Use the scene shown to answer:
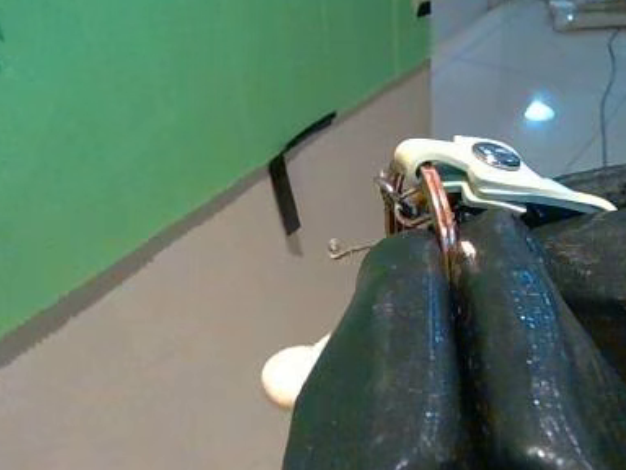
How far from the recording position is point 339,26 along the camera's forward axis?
63.2 cm

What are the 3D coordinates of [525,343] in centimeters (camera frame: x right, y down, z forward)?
(2.0, 1.0, 6.3)

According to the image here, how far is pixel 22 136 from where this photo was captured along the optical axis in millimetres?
433

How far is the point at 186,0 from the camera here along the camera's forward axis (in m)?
0.488

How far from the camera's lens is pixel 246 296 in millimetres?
677

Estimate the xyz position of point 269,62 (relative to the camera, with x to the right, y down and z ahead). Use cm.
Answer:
(-3.8, -15.0, 57.8)

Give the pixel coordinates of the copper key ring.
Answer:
[439,222]

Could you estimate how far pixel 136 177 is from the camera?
51.4cm

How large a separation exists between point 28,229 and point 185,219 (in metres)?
0.137

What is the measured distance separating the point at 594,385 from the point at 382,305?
0.022 metres

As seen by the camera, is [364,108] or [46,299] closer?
[46,299]

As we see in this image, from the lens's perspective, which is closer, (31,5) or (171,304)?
(31,5)

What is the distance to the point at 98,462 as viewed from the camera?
1.964 ft

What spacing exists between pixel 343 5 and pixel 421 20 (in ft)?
0.495

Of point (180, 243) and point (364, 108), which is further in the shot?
point (364, 108)

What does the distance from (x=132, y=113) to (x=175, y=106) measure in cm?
3.8

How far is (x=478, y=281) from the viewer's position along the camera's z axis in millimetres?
74

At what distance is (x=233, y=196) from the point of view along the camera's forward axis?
609 mm
